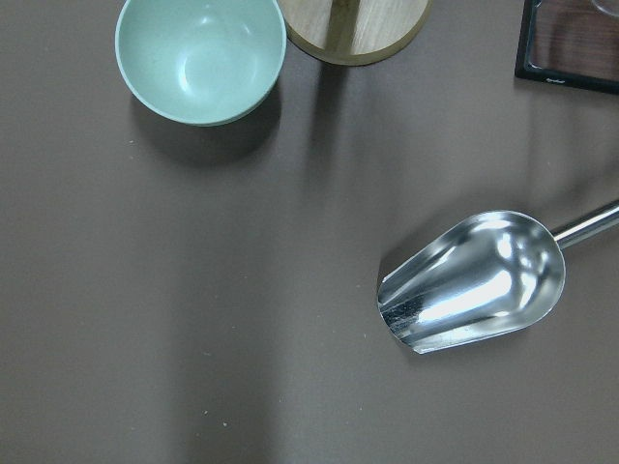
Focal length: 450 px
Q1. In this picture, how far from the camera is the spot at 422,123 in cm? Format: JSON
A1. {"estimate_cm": 40.1}

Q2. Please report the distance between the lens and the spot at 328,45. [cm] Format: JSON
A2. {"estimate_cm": 39.6}

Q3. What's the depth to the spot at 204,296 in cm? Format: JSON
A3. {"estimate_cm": 39.1}

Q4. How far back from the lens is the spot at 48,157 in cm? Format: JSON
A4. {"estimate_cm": 39.9}

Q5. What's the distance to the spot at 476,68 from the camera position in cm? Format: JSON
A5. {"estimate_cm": 40.5}

